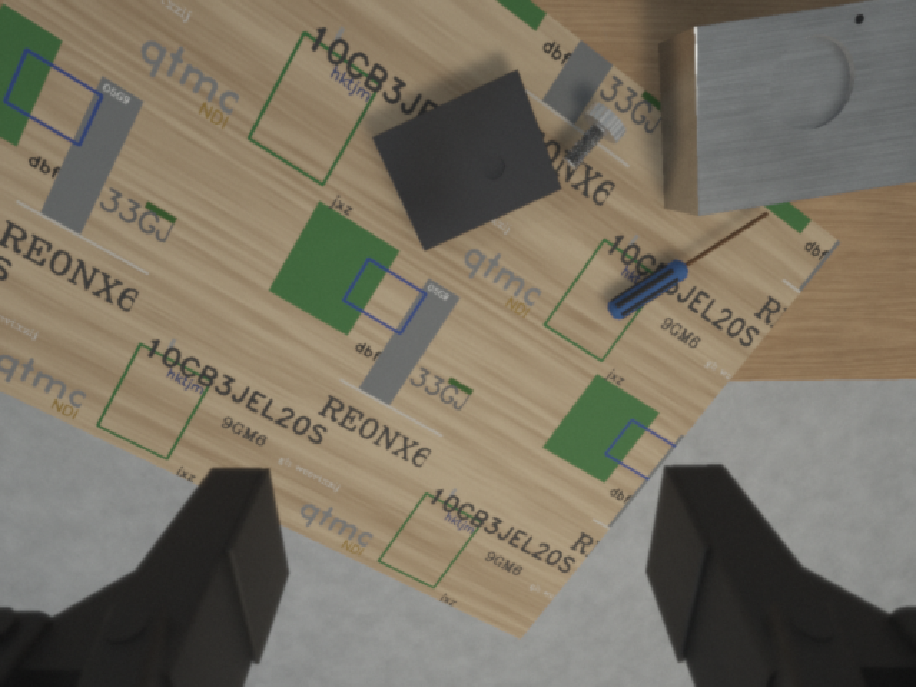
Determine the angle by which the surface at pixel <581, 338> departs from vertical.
90 deg

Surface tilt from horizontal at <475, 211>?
0 deg

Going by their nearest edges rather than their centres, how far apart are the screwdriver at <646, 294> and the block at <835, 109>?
1.2 centimetres

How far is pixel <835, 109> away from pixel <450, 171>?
23.9 centimetres

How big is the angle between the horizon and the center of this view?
72 deg

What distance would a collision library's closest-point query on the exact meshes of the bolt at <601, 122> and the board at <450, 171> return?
0.9 centimetres

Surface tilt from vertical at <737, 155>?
90 deg

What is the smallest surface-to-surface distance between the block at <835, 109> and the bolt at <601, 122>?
3.1 centimetres

